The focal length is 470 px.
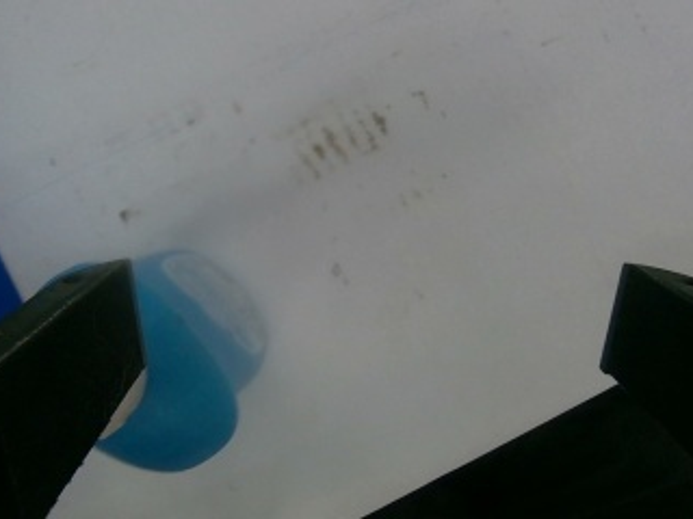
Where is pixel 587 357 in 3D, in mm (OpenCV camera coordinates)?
(170, 70, 338)

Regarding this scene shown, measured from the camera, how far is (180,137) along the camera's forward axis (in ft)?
1.00

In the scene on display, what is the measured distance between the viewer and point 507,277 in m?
0.33

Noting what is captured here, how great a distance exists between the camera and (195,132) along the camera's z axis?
30.7 centimetres

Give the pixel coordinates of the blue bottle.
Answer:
(185, 375)

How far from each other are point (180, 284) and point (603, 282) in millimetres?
291

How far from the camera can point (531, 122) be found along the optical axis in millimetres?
329

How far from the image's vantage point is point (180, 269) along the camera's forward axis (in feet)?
1.01

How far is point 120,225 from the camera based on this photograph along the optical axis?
11.98 inches

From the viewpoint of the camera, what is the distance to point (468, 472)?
33.3 cm

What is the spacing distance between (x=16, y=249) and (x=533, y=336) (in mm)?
355

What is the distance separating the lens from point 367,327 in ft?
1.06

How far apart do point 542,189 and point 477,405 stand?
157 millimetres

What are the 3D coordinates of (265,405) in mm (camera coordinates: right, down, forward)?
(-55, 99, 317)

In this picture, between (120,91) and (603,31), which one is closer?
(120,91)

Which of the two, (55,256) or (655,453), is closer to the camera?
(55,256)

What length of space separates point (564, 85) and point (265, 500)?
35.3 centimetres
